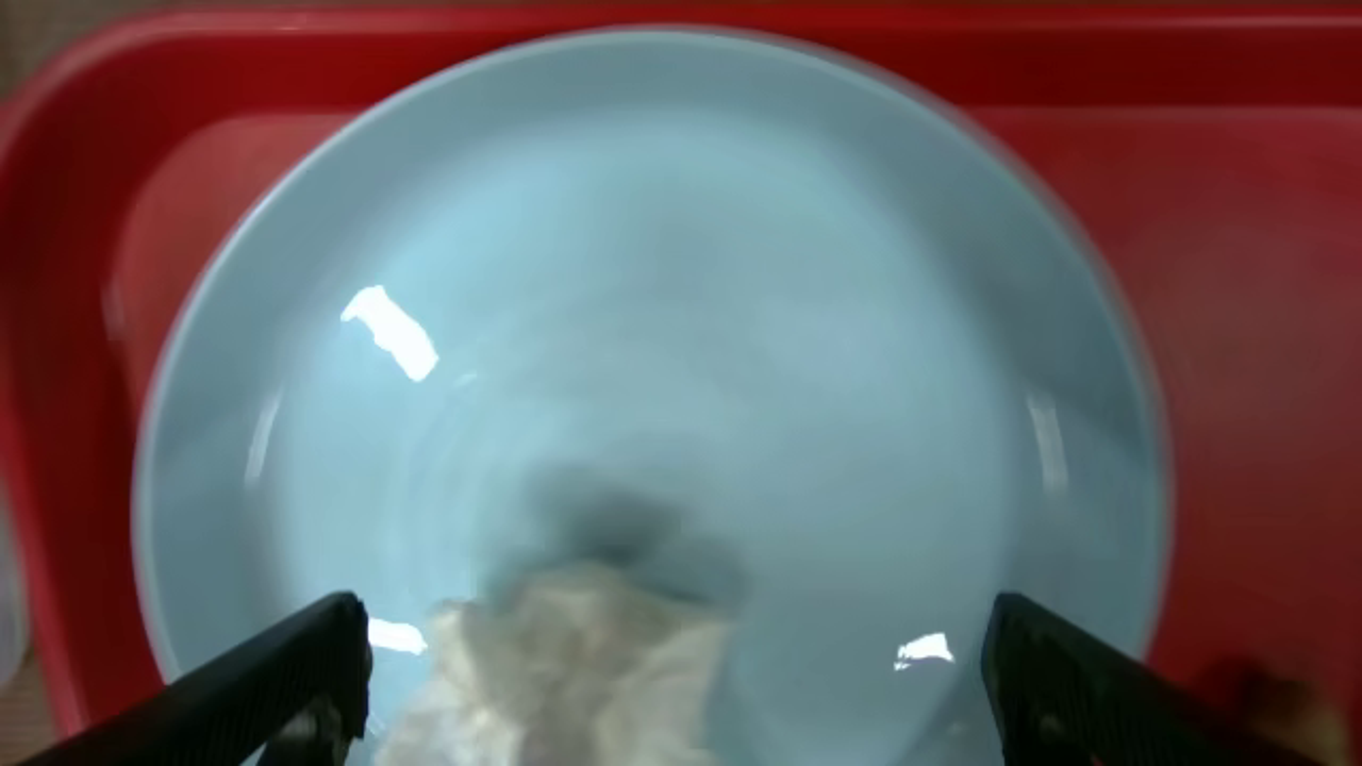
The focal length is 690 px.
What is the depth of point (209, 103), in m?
0.125
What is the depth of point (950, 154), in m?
0.119
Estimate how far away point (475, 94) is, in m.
0.113
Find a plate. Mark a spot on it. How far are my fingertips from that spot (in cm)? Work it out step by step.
Where the fingertips would meet: at (675, 630), depth ≈ 9.5 cm
Plate: at (660, 311), depth ≈ 13.6 cm
Ahead = object depth − fingertip depth = 13.6 − 9.5 = 4.1 cm
Right of the fingertips ≈ -0.3 cm
Down from the fingertips ≈ -4.8 cm
Straight-line distance = √(ahead² + right² + down²) = √(4.1² + (-0.3)² + (-4.8)²) = 6.3 cm
